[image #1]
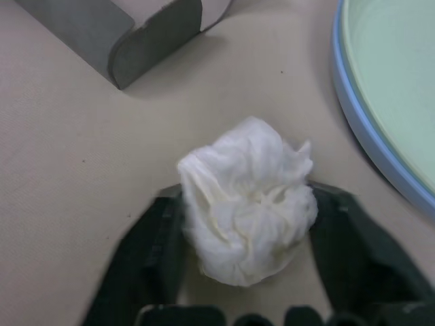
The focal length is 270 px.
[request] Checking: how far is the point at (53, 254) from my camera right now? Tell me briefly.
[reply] Estimated at 0.089 meters.
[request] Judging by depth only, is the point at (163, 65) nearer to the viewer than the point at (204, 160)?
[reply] No
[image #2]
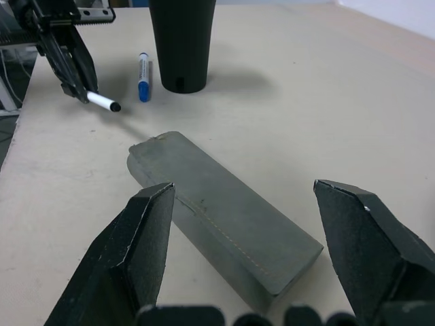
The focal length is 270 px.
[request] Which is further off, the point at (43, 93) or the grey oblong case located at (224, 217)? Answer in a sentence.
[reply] That's the point at (43, 93).
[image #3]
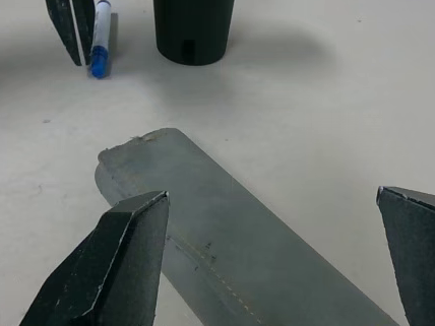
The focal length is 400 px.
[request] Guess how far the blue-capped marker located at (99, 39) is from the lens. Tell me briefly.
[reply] 0.313 meters or so.
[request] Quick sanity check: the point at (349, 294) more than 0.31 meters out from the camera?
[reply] No
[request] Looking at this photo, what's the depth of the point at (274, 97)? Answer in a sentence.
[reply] Its depth is about 0.291 meters.
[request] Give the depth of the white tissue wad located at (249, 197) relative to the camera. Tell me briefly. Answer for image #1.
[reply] Estimated at 0.083 meters.
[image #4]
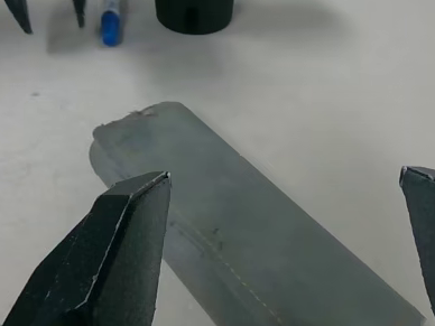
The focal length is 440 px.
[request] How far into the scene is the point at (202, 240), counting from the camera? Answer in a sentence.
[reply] That's 0.170 meters.
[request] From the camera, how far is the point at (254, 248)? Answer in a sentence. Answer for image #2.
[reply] That's 0.155 meters.
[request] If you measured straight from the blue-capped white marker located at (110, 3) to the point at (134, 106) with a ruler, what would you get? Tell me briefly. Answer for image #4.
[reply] Looks like 0.103 meters.
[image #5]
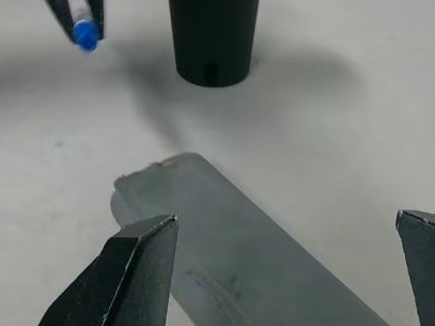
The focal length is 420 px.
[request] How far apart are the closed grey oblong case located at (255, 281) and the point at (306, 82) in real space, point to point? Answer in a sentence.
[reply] I'd say 0.202 meters.
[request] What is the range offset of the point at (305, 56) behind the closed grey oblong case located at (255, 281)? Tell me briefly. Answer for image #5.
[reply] 0.194 meters.
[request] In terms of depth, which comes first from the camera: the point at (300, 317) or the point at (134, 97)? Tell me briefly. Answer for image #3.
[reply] Closer: the point at (300, 317)
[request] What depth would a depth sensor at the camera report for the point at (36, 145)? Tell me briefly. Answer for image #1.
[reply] Maybe 0.101 meters.
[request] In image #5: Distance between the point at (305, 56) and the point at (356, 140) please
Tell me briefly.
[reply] Close to 0.115 meters.
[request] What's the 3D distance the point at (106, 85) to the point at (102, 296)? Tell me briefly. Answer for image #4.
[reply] Approximately 0.218 meters.
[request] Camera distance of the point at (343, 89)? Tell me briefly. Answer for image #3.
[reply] 0.304 meters or so.
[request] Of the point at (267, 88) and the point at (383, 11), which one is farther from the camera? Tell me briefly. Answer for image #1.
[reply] Probably the point at (383, 11).
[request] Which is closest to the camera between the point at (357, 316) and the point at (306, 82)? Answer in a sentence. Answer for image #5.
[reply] That would be the point at (357, 316).
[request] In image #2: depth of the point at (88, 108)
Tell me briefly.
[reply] Estimated at 0.289 meters.
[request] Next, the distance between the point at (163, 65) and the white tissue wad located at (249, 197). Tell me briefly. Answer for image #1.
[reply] About 0.074 meters, straight-line.
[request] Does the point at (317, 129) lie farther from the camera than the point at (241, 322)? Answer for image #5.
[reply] Yes
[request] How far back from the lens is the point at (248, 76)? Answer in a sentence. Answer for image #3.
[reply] The point at (248, 76) sits about 0.310 meters away.
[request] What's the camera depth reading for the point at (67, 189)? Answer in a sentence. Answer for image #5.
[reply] It's roughly 0.230 meters from the lens.
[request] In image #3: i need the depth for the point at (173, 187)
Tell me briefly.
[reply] Somewhere near 0.196 meters.
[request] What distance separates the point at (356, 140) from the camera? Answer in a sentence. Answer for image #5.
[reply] The point at (356, 140) sits about 0.271 meters away.
